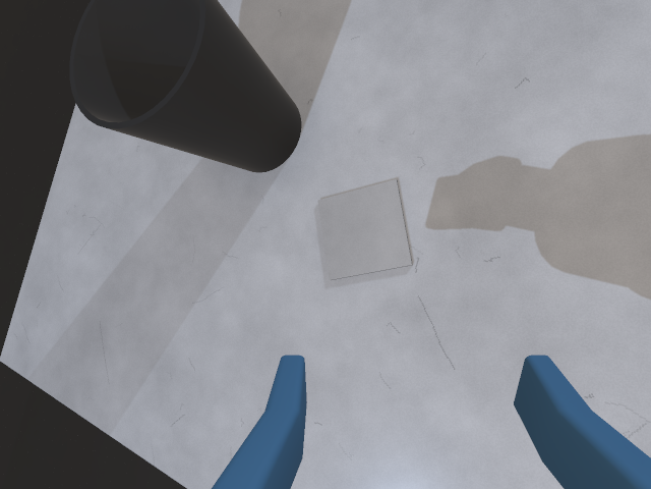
Which one's further back, the cup near (206, 98) or the spot at pixel (39, 367)?
Answer: The spot at pixel (39, 367)
Which one's further back, the spot at pixel (221, 166) or the spot at pixel (461, 3)?
Answer: The spot at pixel (221, 166)
Which one's further back, the spot at pixel (210, 205) or the spot at pixel (638, 283)?
Answer: The spot at pixel (210, 205)
Which one's further back, the spot at pixel (547, 261) or the spot at pixel (98, 402)?
Answer: The spot at pixel (98, 402)
